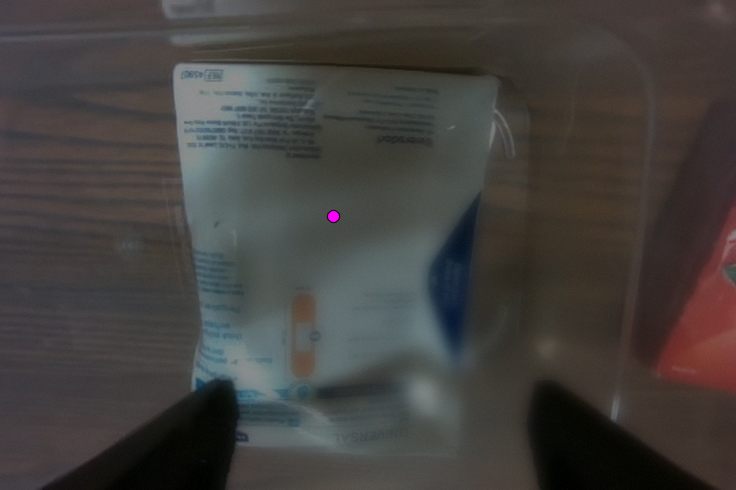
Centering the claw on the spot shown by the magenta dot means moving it 11 mm to the left and 29 mm up.
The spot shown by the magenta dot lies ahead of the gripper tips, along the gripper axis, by 36 mm.
